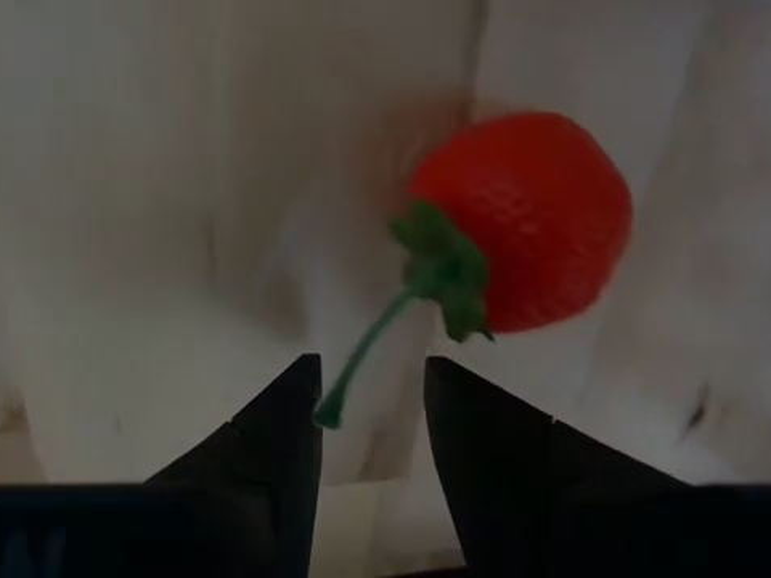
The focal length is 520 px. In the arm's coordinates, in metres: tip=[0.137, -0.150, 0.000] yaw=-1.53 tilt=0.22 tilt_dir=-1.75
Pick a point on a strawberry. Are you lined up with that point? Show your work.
Strawberry: at (527, 217)
Going straight down, the gripper lands at: (356, 352)
Offset right in the image ≈ 0.017 m
Offset up in the image ≈ 0.040 m
Image right, in the arm's axes = (cos(yaw), sin(yaw)) = (cos(-1.53), sin(-1.53)) = (0.041, -0.999)
Image up, in the arm's axes = (-sin(yaw), cos(yaw)) = (0.999, 0.041)
Move = offset right × image right + offset up × image up = 0.017 × (0.041, -0.999) + 0.040 × (0.999, 0.041) = (0.041, -0.015) m
New position = tip + move = (0.137, -0.150) + (0.041, -0.015) = (0.178, -0.165) m
Length of the move = √(0.041² + (-0.015)²) = 0.044 m
Lined up (within 0.02 m)? 0.044 ≥ 0.02, so no
